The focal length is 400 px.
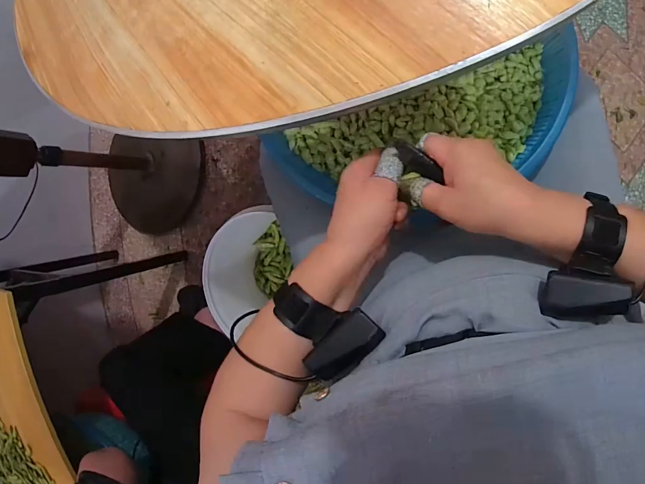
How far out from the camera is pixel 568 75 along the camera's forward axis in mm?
358

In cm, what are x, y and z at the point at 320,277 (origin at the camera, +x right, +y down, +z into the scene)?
(-0.2, 3.0, 33.5)

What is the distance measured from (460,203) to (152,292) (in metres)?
1.32

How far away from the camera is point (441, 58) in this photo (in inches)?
10.77

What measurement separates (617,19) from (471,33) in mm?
1012

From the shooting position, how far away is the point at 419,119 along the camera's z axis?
1.380 feet

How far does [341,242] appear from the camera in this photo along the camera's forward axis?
1.101 ft

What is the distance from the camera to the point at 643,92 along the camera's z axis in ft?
2.59

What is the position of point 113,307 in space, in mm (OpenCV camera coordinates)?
(-851, 285, 1423)

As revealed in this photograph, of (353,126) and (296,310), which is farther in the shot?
(353,126)

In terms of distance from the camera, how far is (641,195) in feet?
2.73

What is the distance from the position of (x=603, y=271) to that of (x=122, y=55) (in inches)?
19.70

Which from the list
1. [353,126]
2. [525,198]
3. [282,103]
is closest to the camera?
[525,198]

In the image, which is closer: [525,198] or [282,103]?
[525,198]

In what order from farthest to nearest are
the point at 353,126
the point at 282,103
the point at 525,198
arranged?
the point at 353,126 > the point at 282,103 > the point at 525,198

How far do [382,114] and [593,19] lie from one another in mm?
902

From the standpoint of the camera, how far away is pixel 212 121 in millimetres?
334

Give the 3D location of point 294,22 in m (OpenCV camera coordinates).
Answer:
(-0.032, -0.183, 0.302)

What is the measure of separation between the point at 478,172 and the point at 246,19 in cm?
24.3

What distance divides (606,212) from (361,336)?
0.22 metres

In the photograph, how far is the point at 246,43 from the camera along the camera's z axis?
1.038 feet

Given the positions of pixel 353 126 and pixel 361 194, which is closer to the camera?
pixel 361 194

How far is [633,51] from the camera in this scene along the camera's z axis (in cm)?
76.7
